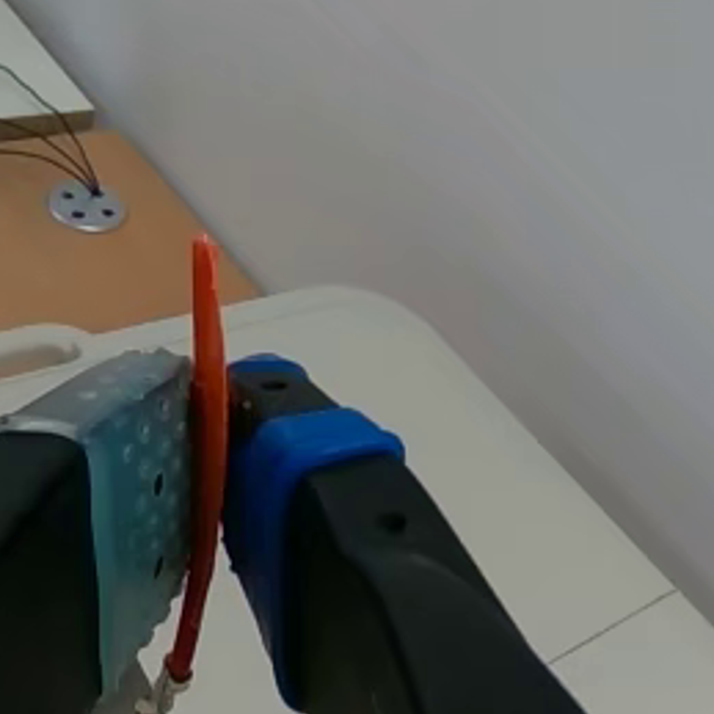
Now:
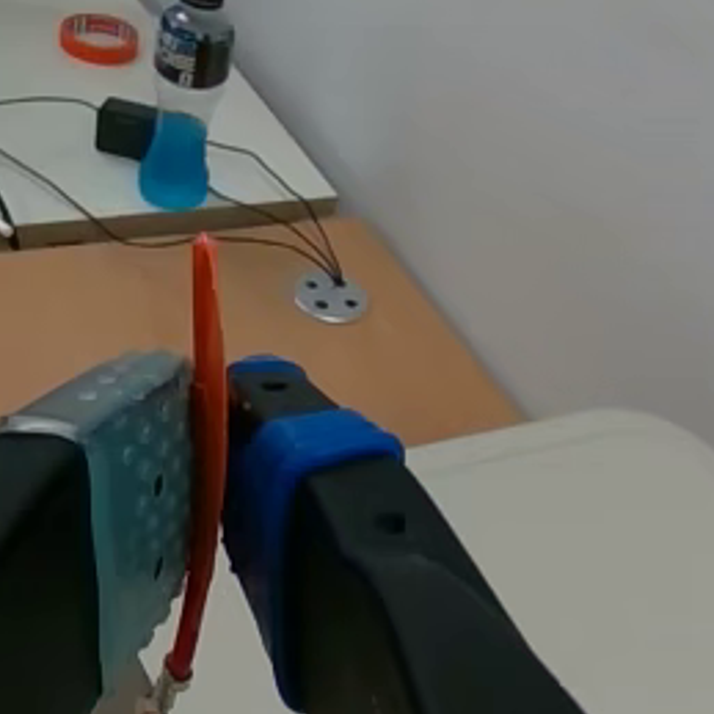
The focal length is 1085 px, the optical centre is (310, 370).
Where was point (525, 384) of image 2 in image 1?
[277, 282]
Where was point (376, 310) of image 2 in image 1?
[133, 218]
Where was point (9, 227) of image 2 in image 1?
out of view
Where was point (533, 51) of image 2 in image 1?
out of view
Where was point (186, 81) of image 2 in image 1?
out of view
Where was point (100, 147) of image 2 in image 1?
out of view
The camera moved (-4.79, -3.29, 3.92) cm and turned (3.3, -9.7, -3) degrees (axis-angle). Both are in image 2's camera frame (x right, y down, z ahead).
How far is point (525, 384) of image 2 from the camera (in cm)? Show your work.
Match in image 1: (277, 282)
Lens distortion: small
With the camera's turn undone = (277, 282) rotated by (-3.3, 9.7, 3) degrees = (465, 347)
Disparity in x = 465 − 525 = -60 px
Pixels from centre = 465 − 310 = 155 px
Depth = (focal length × move right − pixels from centre × move ahead) ÷ disparity = (1085 × (-4.79) − 155 × 3.92) ÷ (-60) = (-5197.15 − 607.6) ÷ (-60) = -5804.75 ÷ (-60) = 96.7 cm
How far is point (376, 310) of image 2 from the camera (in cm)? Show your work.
Match in image 1: (133, 218)
Lens distortion: small
With the camera's turn undone = (133, 218) rotated by (-3.3, 9.7, 3) degrees = (325, 279)
Disparity in x = 325 − 376 = -51 px
Pixels from centre = 325 − 310 = 15 px
Depth = (focal length × move right − pixels from centre × move ahead) ÷ disparity = (1085 × (-4.79) − 15 × 3.92) ÷ (-51) = (-5197.15 − 58.8) ÷ (-51) = -5255.95 ÷ (-51) = 103.1 cm
